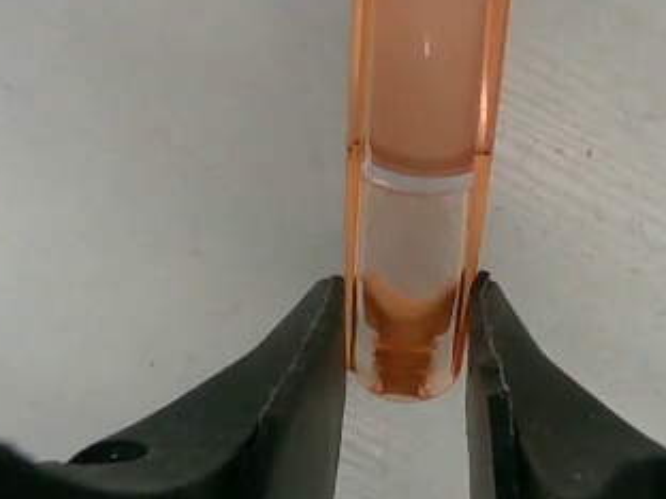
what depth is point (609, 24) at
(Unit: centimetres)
23.0

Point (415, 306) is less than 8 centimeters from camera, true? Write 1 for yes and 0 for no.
0

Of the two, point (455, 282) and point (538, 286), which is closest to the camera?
point (455, 282)

